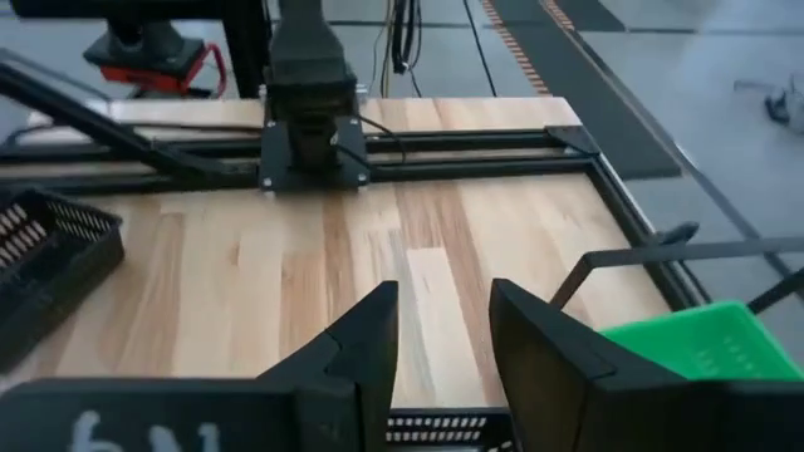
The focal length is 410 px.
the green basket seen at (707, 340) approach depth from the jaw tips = 17cm
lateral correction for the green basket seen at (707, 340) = Right
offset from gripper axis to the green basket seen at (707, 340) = 23cm to the right; 14cm down
